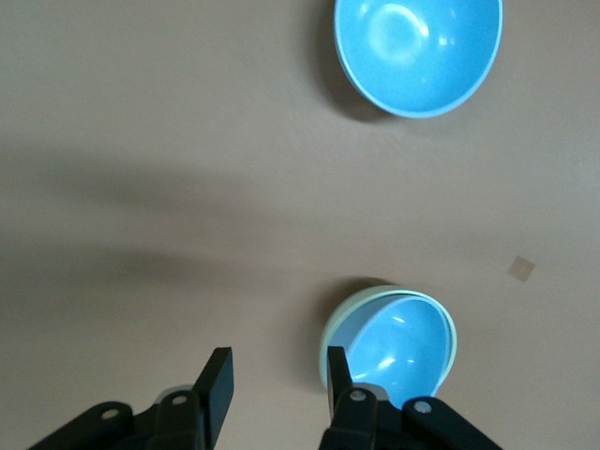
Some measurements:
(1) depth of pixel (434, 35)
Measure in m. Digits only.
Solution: 0.314
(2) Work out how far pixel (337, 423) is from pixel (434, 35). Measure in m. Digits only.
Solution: 0.326
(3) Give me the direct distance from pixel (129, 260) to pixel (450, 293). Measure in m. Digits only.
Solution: 0.332
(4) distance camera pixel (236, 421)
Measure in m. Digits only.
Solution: 0.391
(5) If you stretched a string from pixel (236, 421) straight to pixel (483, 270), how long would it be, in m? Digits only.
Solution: 0.317
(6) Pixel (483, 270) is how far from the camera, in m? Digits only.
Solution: 0.402
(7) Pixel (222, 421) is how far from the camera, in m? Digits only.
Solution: 0.142
